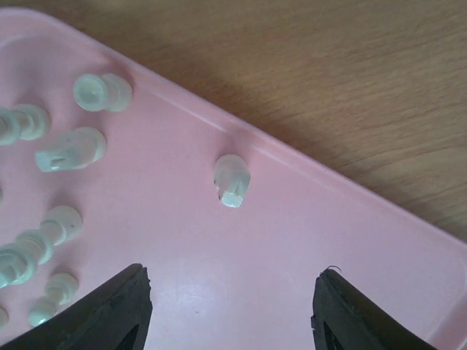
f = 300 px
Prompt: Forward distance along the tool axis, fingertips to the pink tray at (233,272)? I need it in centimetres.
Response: Around 6.0cm.

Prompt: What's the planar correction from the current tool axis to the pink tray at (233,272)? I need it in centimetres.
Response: 0.1cm left / 5.1cm down.

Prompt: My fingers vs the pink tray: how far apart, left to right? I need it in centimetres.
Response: 0.1cm left.

